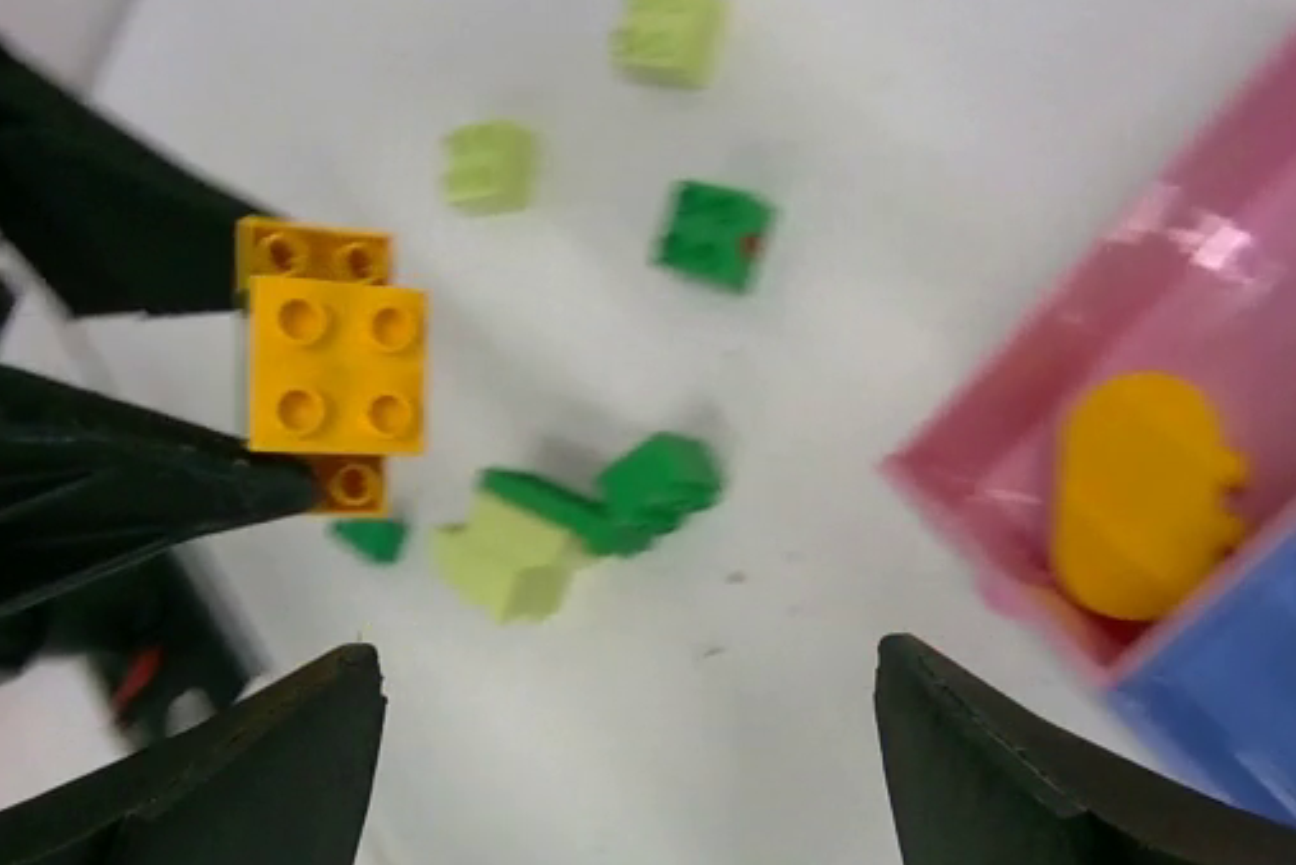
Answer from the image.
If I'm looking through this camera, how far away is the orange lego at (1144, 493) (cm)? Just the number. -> 25.1
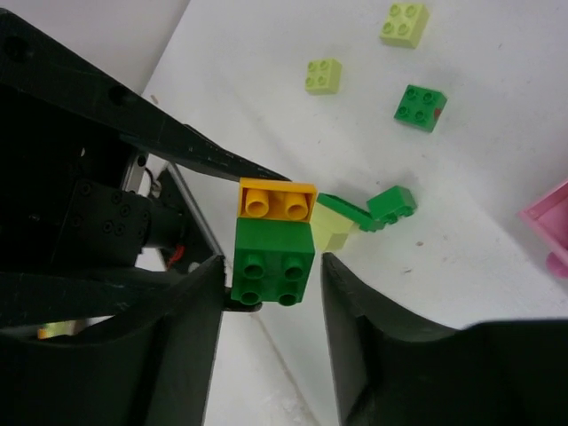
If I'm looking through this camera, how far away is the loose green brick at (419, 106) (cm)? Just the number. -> 29.9
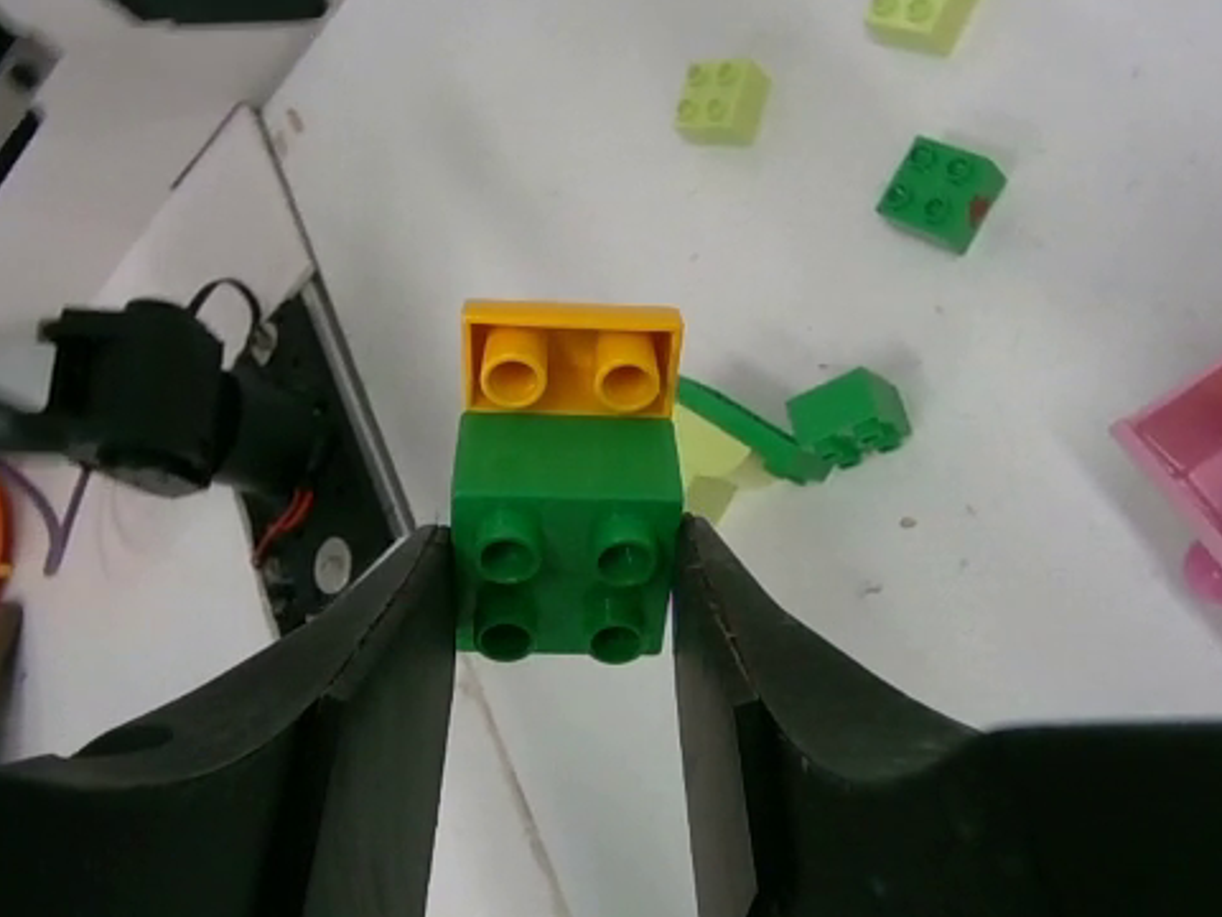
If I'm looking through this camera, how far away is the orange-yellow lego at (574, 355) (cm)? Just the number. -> 14.8
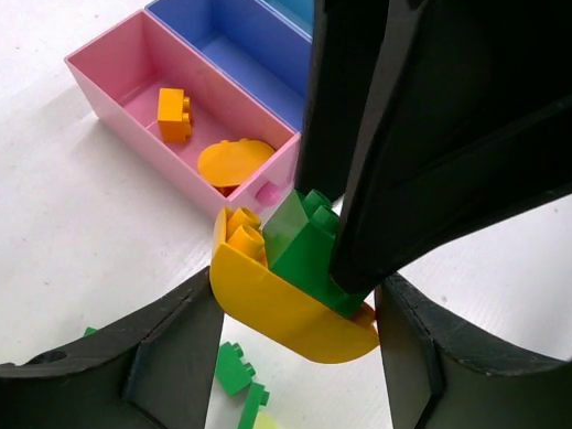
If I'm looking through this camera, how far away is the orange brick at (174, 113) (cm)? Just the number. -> 34.6
